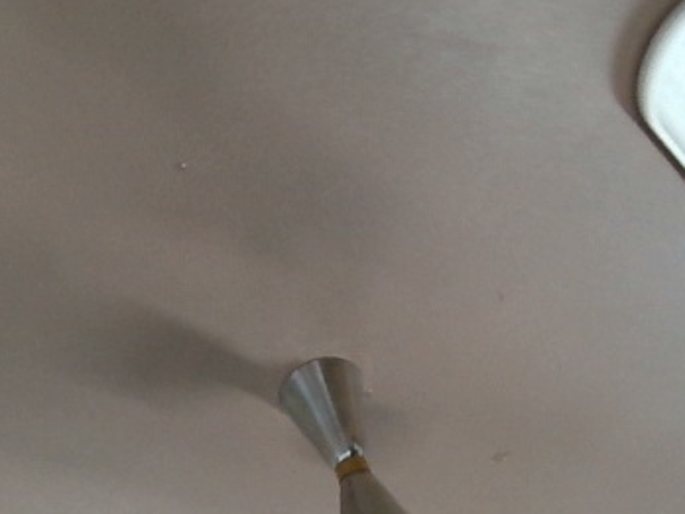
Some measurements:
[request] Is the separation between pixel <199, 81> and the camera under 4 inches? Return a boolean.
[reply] false
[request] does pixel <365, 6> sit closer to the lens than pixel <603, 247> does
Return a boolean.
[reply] true
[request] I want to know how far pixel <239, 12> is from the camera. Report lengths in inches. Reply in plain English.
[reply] Depth: 9.8 inches.
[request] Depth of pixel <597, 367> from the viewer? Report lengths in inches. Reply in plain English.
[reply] Around 16.7 inches.
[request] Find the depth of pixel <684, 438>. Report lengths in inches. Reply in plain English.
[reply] Maybe 19.7 inches.
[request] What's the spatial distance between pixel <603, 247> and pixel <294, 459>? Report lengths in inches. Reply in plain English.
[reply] Roughly 7.2 inches in a straight line.
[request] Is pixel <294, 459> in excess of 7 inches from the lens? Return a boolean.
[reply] true
